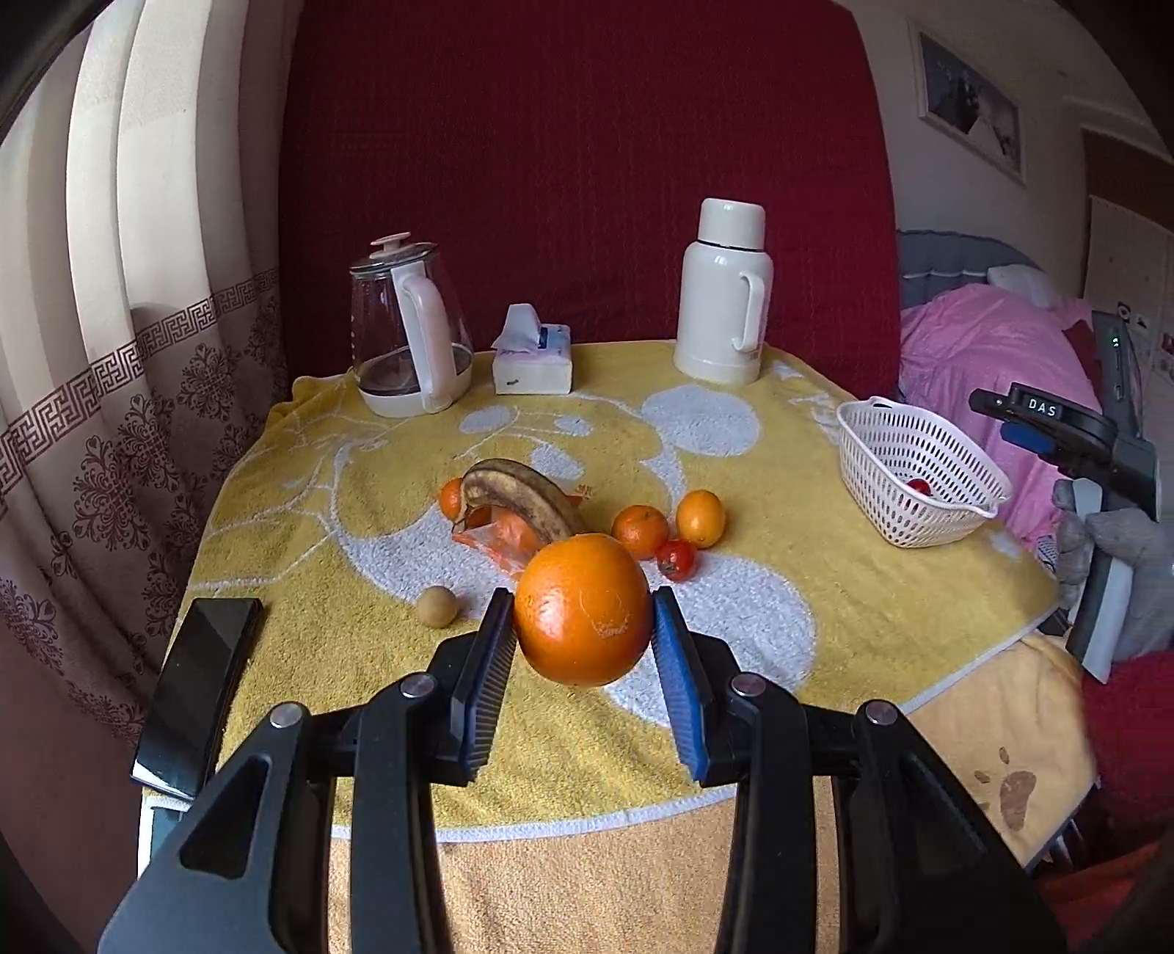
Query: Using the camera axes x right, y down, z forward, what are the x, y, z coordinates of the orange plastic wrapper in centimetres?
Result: (-5.5, 3.8, 29.8)
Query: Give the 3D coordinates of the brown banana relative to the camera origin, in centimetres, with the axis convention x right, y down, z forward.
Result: (-3.5, 0.6, 27.4)
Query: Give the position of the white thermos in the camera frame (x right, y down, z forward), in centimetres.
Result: (17.6, -23.5, 50.8)
